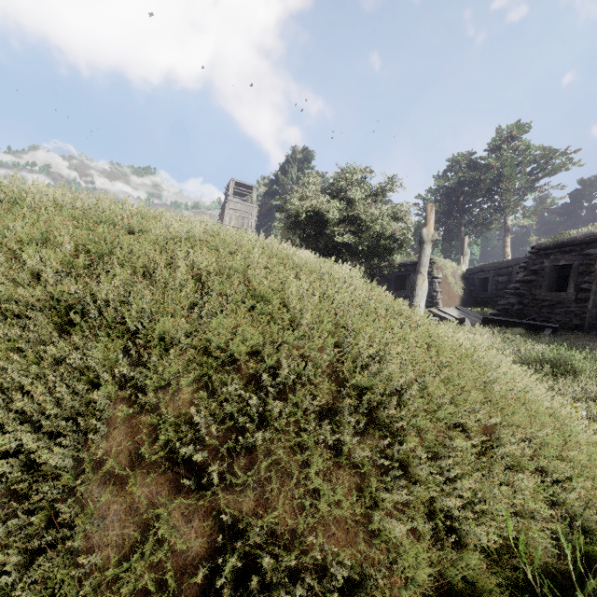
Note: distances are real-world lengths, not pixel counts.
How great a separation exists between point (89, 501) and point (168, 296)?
1097mm

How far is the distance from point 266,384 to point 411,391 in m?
0.89

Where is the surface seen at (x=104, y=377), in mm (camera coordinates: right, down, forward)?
(-1113, 453, 1717)

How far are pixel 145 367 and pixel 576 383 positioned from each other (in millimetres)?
5533

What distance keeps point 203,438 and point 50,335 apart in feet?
3.42

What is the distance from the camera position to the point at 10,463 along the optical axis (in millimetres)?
1375

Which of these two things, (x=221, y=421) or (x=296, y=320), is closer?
(x=221, y=421)

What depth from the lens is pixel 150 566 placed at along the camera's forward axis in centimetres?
131

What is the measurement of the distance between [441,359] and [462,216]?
29530 millimetres

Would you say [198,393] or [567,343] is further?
[567,343]

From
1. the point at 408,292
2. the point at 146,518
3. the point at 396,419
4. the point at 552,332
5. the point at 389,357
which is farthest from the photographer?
the point at 408,292

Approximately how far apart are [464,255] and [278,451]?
19.2 meters

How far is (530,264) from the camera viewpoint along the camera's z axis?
34.6ft

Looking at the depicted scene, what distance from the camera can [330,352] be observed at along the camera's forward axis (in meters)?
2.02

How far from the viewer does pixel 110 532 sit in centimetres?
133

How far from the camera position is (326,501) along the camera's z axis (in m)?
1.52

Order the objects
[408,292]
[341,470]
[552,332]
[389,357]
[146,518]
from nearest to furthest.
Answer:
[146,518] < [341,470] < [389,357] < [552,332] < [408,292]

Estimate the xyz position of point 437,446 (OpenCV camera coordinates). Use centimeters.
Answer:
(81, 87, 175)

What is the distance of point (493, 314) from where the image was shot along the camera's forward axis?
1142 centimetres

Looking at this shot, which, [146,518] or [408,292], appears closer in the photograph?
[146,518]

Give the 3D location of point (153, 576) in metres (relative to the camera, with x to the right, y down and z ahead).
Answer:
(-0.63, 1.20, 1.29)

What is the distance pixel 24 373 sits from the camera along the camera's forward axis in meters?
1.62

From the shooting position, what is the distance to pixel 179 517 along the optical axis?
4.67 feet
